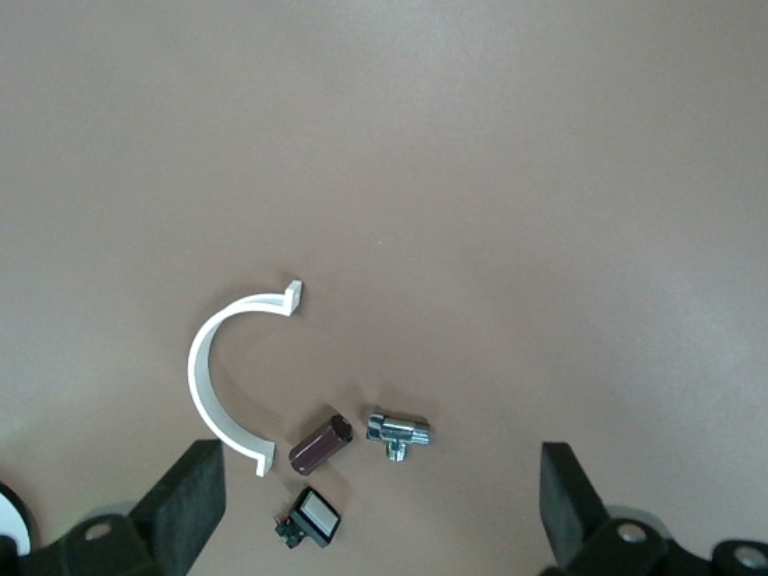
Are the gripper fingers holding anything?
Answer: No, nothing is between them.
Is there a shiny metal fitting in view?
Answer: Yes, a small silver one.
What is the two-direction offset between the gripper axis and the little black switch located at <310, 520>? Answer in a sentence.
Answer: Before approaching the little black switch located at <310, 520>, the arm must first move 9.3 centimeters to the left and 21.5 centimeters down.
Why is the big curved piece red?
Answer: It isn't red; it's white.
